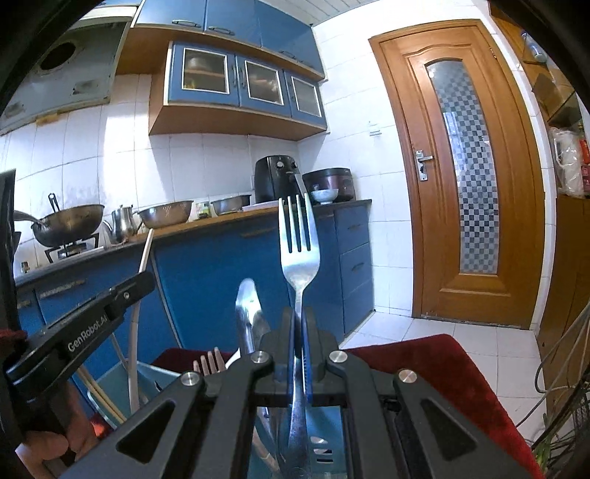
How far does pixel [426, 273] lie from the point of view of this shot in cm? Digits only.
122.4
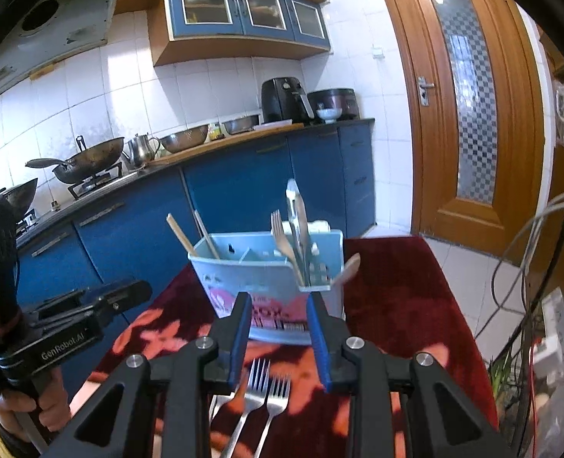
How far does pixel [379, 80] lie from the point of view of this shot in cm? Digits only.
119.3
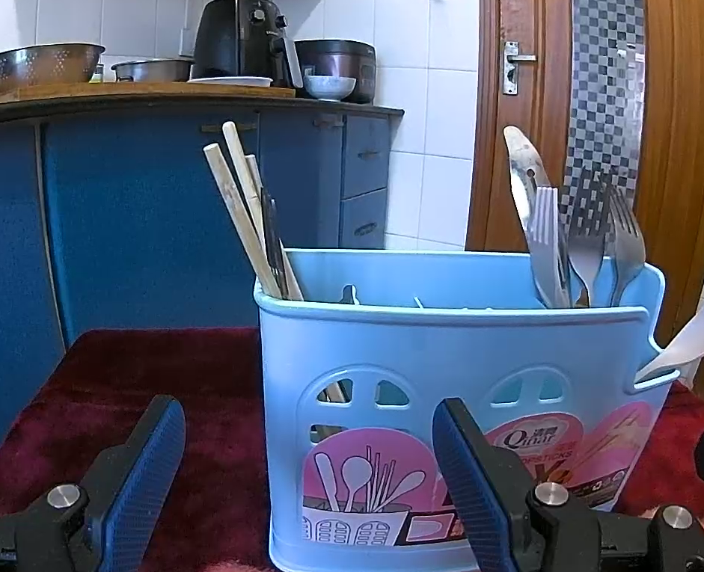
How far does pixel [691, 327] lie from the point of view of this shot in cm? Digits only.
17.7
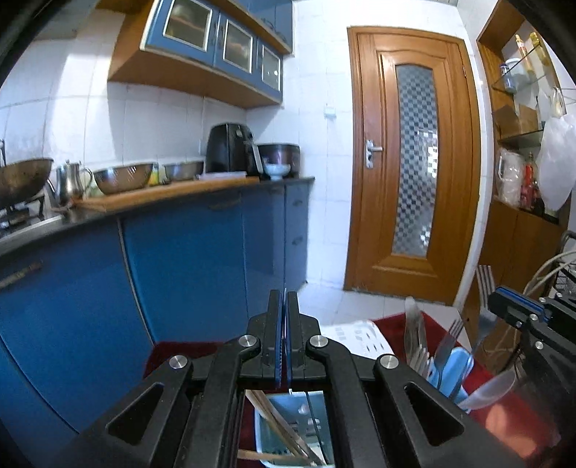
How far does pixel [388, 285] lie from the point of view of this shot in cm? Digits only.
143.6
